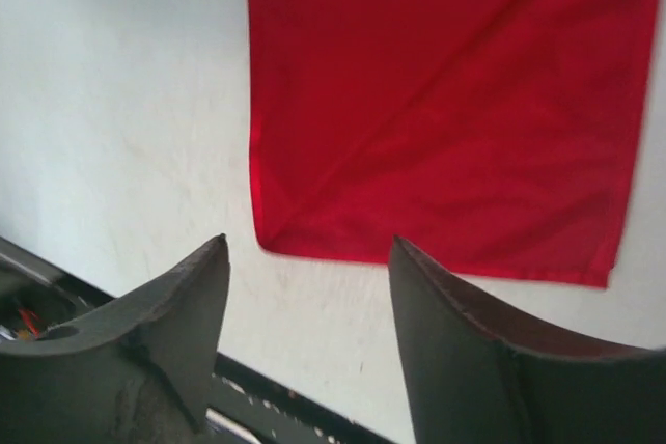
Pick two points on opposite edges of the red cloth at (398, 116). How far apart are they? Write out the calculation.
Actual size ≈ 24.4 cm
Endpoints: (252, 116), (641, 116)
Apparent size = 641 - 252 = 389 px
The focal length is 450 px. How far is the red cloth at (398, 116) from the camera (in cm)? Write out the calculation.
Distance from the camera = focal length · actual size / apparent size = 450 · 24.4 / 389 = 28.2 cm
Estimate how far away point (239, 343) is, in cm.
41.4
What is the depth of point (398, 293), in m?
0.132
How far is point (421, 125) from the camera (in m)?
0.289
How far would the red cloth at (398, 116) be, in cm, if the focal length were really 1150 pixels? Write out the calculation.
Distance from the camera = focal length · actual size / apparent size = 1150 · 24.4 / 389 = 72.1 cm
